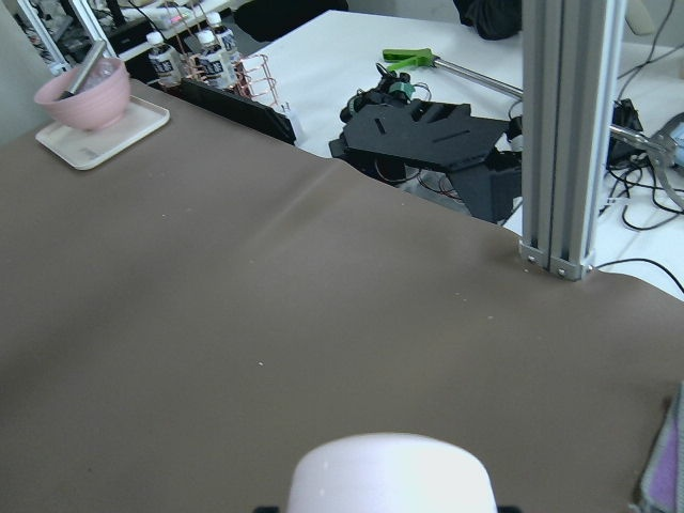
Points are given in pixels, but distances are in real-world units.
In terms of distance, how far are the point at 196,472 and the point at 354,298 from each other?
0.234 metres

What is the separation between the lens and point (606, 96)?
0.368 m

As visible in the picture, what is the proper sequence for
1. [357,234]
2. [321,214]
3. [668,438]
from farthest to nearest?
[321,214]
[357,234]
[668,438]

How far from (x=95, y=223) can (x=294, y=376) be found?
1.648ft

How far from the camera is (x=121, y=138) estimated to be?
3.332 feet

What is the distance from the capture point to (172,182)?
33.27 inches

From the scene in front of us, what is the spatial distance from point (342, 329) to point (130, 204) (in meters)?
0.488

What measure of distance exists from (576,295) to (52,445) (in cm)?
55.2

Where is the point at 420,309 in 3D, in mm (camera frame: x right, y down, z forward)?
(81, 57, 520)

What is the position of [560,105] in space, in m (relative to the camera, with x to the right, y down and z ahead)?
(0.171, -0.118, 0.388)

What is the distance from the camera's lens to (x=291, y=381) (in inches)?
19.53

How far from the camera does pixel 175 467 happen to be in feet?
1.501

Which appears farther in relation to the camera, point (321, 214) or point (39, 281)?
point (39, 281)

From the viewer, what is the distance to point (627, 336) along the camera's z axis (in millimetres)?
441

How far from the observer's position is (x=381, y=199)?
670mm

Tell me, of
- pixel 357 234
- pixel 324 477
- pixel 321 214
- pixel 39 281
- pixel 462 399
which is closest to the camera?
pixel 324 477

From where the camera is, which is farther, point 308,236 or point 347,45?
point 347,45

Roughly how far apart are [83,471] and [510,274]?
18.52 inches

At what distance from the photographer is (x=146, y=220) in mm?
776

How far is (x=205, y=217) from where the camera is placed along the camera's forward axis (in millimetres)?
743

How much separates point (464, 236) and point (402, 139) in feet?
0.710

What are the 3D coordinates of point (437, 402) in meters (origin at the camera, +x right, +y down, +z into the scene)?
(0.084, 0.132, 0.441)

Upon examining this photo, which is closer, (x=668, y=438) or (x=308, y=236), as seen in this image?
(x=668, y=438)
